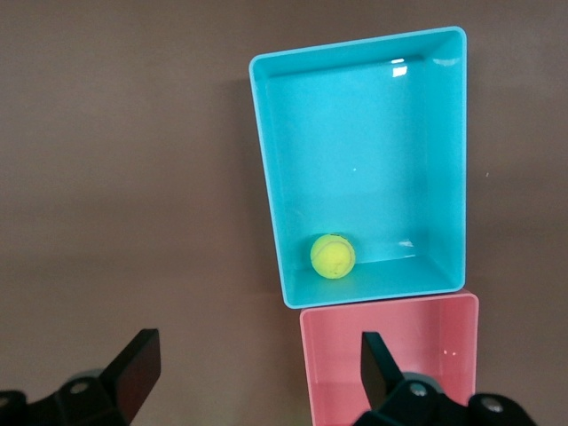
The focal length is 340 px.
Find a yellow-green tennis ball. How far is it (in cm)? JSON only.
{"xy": [332, 253], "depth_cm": 49.3}
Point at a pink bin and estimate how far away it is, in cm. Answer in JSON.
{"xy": [429, 333], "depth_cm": 58.1}
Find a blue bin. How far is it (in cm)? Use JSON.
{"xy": [361, 117], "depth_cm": 49.2}
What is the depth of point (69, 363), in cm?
61.8
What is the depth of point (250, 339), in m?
0.593
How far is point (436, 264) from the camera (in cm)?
51.0
